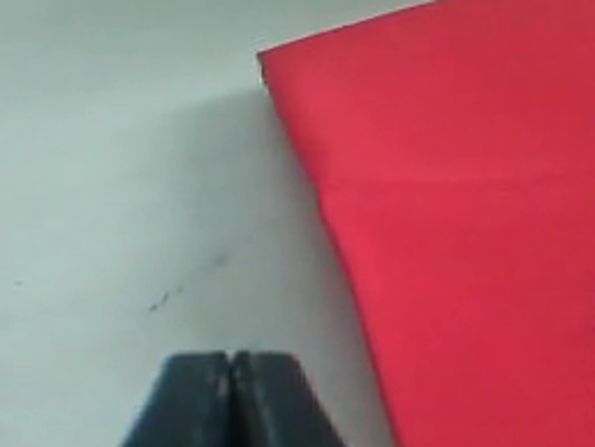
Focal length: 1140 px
How far is the surface at (552, 320) located from the surface at (105, 383)? Report lengths in inches. Answer in a sentence.
Measured in 3D, the distance from the surface at (552, 320) to the surface at (105, 383) is 5 inches.
The surface at (165, 75) or the surface at (105, 383): which one is nearer the camera? Answer in a sentence.
Between the surface at (165, 75) and the surface at (105, 383), the one that comes first in depth is the surface at (105, 383).
The surface at (552, 320) is less than 30 inches from camera, true?
yes
From the camera's point of view, which is nearer: the surface at (258, 376) or the surface at (151, 323)? Answer in a sentence.
Of the surface at (258, 376) and the surface at (151, 323), the one in front from the camera's view is the surface at (258, 376).
